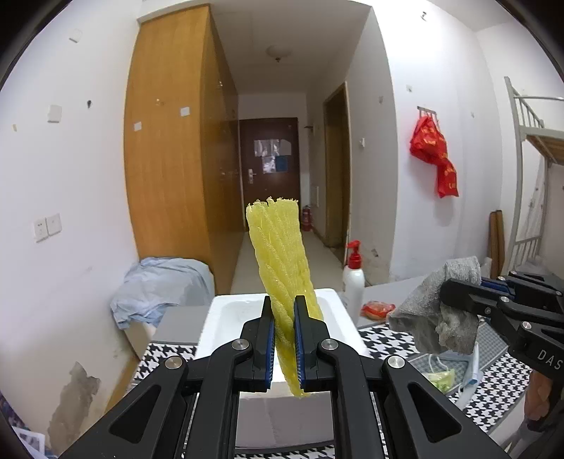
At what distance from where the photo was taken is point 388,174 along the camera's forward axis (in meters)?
1.369

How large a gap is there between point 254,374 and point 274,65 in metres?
3.199

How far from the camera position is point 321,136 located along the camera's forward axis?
9.010 feet

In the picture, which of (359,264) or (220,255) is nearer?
(359,264)

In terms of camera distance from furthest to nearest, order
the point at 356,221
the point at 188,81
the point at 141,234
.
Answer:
1. the point at 356,221
2. the point at 141,234
3. the point at 188,81

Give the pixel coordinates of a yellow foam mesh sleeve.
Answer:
[282,268]

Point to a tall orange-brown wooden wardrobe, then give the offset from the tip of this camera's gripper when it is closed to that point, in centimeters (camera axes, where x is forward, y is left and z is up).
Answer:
(169, 148), offset (101.6, 72.7, 65.1)

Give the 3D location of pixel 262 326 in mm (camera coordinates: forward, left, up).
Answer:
(91, 9, -35)

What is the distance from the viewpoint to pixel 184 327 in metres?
0.464

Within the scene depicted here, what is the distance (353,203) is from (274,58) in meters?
2.051

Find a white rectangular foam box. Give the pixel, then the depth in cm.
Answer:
[282, 406], 15.5 cm

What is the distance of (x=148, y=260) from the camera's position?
52.29 inches

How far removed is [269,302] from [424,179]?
1.619m

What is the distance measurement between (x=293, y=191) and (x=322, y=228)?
3.306ft

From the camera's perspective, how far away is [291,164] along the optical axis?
12.024 ft

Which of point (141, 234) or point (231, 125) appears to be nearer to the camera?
point (141, 234)

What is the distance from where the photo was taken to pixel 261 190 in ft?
12.338

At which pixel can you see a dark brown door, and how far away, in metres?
[270, 170], 3.662 metres

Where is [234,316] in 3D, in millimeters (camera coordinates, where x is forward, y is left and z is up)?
(300, 71, -104)

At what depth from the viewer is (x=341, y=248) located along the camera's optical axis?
2.858 m

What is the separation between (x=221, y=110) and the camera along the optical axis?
1780 millimetres
